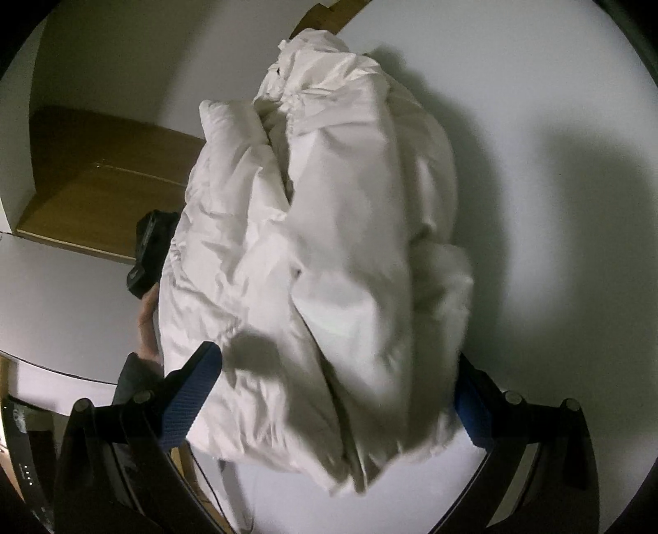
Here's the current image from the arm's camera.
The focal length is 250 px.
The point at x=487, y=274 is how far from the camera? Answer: About 102 millimetres
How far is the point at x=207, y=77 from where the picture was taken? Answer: About 1026 millimetres
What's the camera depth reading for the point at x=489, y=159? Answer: About 106 millimetres
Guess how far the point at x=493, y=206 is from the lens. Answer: About 103 millimetres
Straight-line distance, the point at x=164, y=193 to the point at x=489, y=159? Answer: About 1415 millimetres
